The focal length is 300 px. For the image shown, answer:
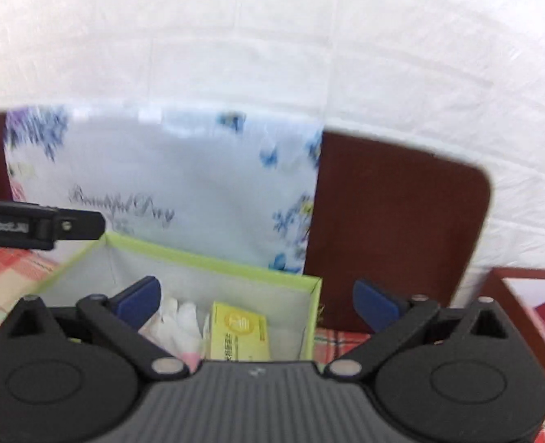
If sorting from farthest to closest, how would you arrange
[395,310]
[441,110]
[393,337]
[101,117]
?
[101,117], [441,110], [395,310], [393,337]

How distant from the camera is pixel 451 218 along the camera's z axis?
301 millimetres

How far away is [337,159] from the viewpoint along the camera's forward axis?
295mm

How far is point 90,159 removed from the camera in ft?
1.08

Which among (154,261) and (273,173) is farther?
(154,261)

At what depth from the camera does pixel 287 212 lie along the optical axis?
0.32 meters

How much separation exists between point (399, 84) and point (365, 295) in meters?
0.25

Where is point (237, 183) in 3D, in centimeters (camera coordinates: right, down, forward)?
(-3.7, -4.0, 31.7)

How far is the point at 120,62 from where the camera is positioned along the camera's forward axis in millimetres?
297

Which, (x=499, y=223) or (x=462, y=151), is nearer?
(x=462, y=151)

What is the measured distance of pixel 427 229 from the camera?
31.0cm

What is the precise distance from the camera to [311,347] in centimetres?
23.6

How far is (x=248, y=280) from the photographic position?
1.088ft

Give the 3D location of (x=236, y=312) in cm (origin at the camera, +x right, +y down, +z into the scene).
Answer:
(-4.1, 10.5, 33.7)

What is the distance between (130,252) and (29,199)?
8.78 inches

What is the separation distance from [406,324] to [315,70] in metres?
0.27

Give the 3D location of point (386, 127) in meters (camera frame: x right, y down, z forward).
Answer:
(0.121, -0.098, 0.294)

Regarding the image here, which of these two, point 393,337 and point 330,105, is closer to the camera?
point 393,337

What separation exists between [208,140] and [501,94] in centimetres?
34.3

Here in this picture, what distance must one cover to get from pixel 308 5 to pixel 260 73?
92 millimetres

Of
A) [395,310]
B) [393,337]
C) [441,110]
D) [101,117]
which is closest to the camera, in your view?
[393,337]

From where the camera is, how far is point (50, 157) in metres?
0.33

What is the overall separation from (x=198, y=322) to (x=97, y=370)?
30.6 centimetres
